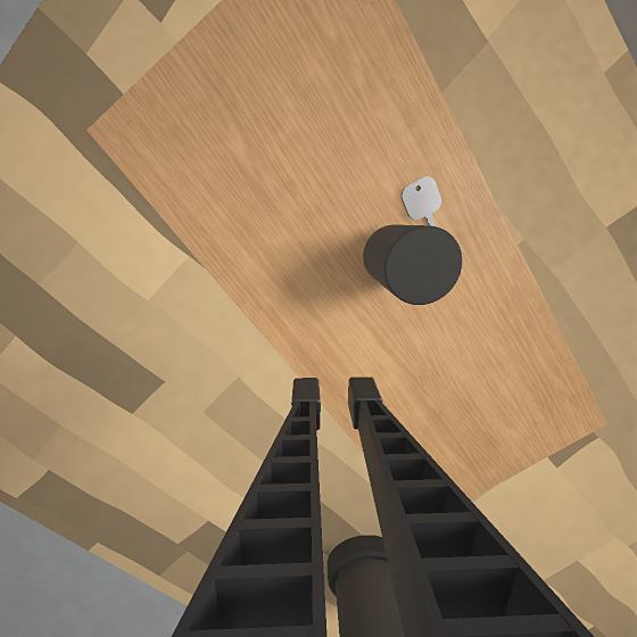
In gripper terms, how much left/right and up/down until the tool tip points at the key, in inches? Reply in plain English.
The end effector points straight at the key after shifting 3.2 in to the right and 3.1 in up.
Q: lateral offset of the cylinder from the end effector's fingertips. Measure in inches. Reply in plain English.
Lining my fingers up with the cylinder takes a sideways move of 2.2 in to the right.
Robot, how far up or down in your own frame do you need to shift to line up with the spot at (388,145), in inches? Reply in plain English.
Looking through the wrist camera, the vertical separation between the gripper's forward line and the spot at (388,145) is 4.6 in up.
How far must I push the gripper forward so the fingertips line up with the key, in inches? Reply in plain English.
Projected onto the approach axis, the distance from the fingertips to the key comes to 5.8 in.
